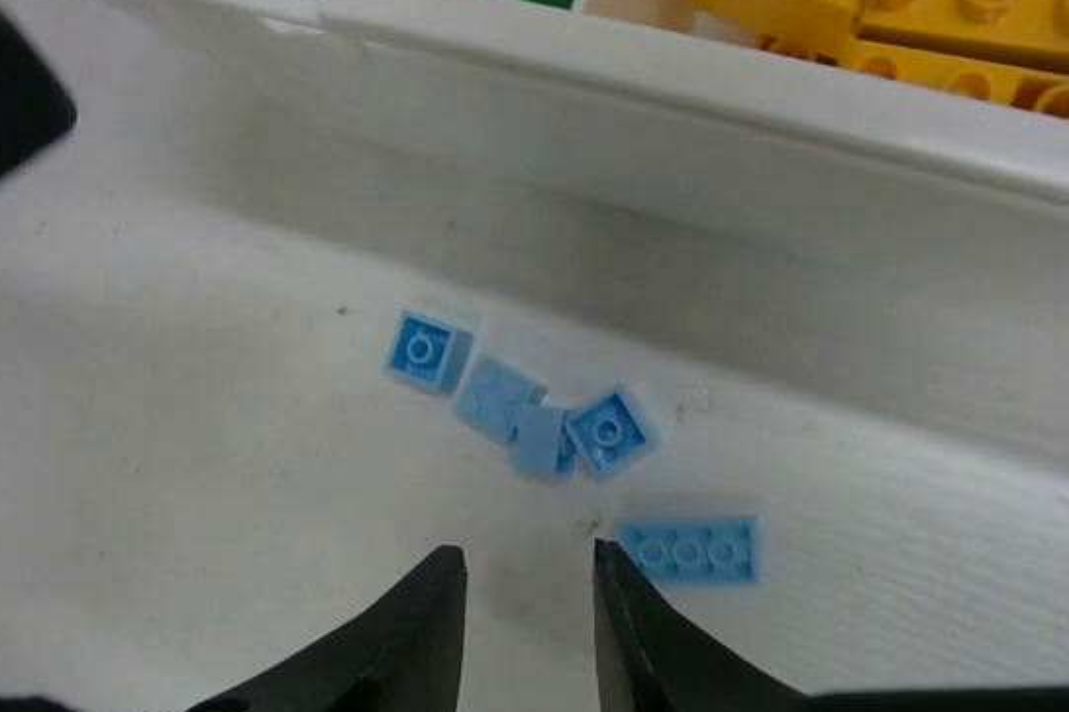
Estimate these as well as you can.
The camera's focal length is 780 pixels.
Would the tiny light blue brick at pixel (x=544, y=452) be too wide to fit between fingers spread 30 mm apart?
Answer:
No.
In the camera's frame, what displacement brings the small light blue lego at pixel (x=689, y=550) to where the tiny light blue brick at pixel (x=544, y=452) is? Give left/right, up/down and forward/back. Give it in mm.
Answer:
33 mm to the left; 22 mm up; 1 mm back.
